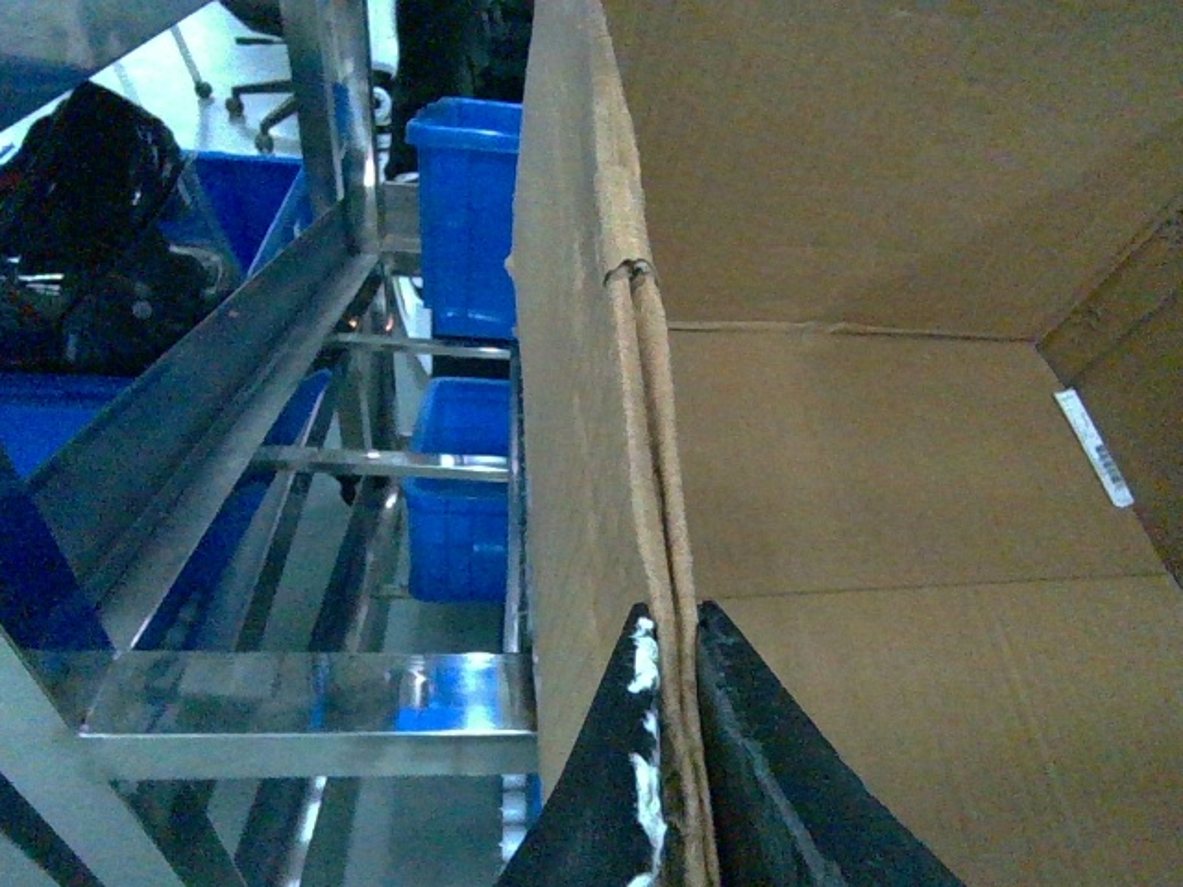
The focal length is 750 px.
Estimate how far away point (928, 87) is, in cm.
27.3
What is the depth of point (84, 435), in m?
0.375
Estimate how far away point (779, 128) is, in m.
0.283
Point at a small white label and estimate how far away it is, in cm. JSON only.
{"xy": [1095, 449], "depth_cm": 37.9}
